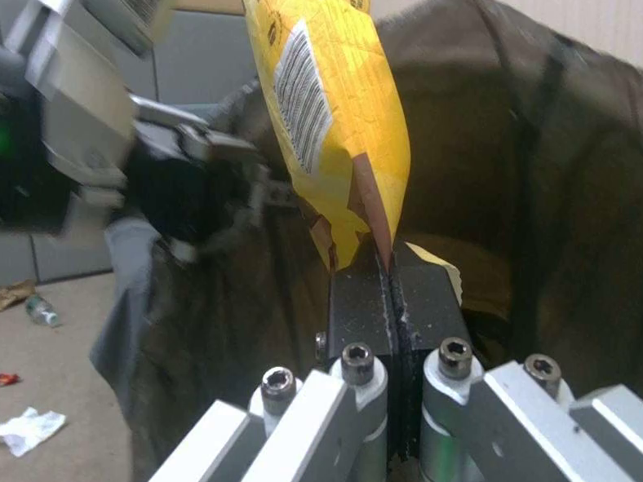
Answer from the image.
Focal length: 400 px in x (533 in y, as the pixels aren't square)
> Can you estimate how far the wrapper at (x=330, y=97) is from the spot at (x=347, y=115)?
0.3 in
> What's the camera depth reading for the wrapper at (x=330, y=97)?
5.1 in
> Looking at this photo, what's the depth of the spot at (x=288, y=90)?
5.4 in
> What is the depth value of the spot at (x=280, y=61)?
5.5 in
